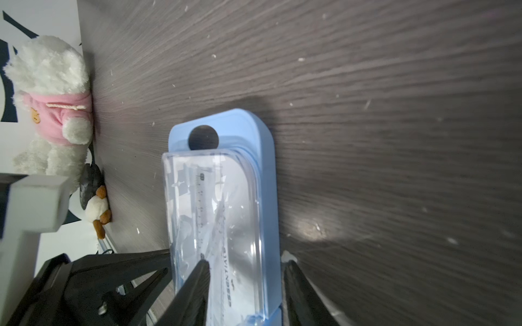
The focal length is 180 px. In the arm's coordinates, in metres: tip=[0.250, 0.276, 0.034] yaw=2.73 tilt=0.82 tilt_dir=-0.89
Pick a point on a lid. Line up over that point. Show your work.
Lid: pixel (211, 182)
Spot straight below the gripper: (255, 267)
Error right in the image ~ -0.033 m
Error up in the image ~ 0.038 m
Image right, in the arm's axes = (cos(yaw), sin(yaw)) = (cos(2.73), sin(2.73)) = (-0.916, 0.400)
Image up, in the arm's axes = (-sin(yaw), cos(yaw)) = (-0.400, -0.916)
Move = error right * image right + error up * image up = -0.033 * (-0.916, 0.400) + 0.038 * (-0.400, -0.916) = (0.015, -0.048) m
New position = tip + move = (0.250, 0.276) + (0.015, -0.048) = (0.265, 0.228) m
Distance to move = sqrt(0.015**2 + (-0.048)**2) = 0.050 m
Already lined up (within 0.02 m)? 0.050 >= 0.02, so no
